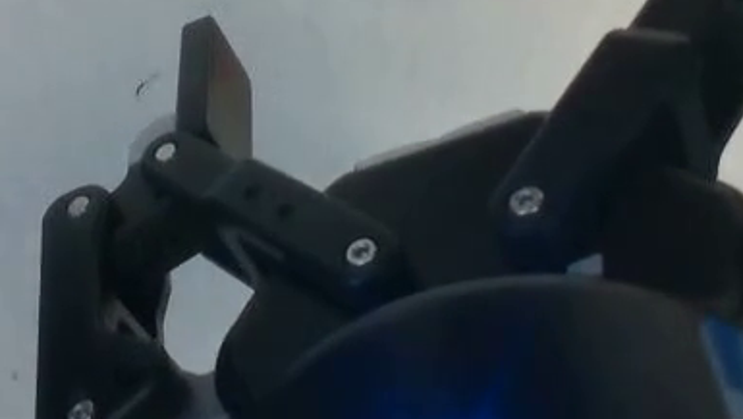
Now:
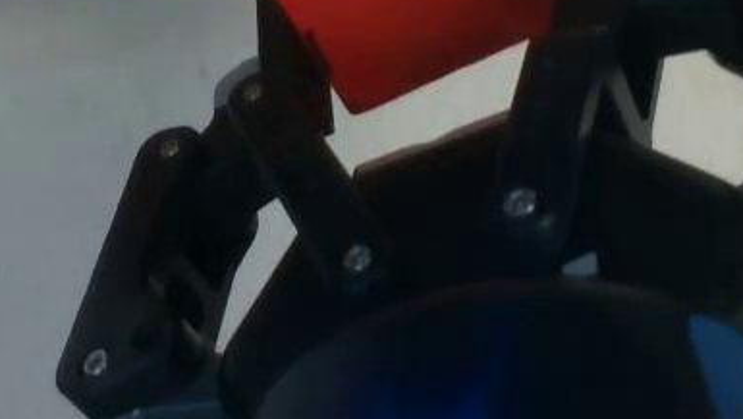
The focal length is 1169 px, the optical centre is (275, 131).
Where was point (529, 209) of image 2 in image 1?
moved
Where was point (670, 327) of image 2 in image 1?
on the gripper
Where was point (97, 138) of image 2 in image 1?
out of view
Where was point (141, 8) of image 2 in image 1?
out of view
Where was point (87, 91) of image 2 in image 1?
out of view
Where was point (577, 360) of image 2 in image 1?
on the gripper
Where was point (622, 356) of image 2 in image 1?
on the gripper
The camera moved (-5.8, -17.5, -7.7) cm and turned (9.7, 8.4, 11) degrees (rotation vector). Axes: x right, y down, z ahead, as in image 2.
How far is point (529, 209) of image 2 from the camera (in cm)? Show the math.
Match in image 1: it moved, so can't triangulate
Depth by eye: about 13.6 cm
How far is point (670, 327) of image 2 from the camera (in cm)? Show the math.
Match in image 1: it moves with the camera, so can't triangulate
Depth by eye: about 11.7 cm
